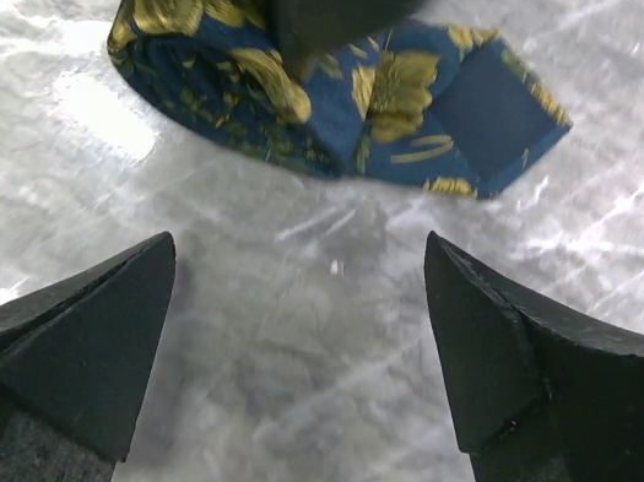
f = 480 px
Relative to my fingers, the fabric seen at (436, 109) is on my right.
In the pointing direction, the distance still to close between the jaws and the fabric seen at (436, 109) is 6 cm.
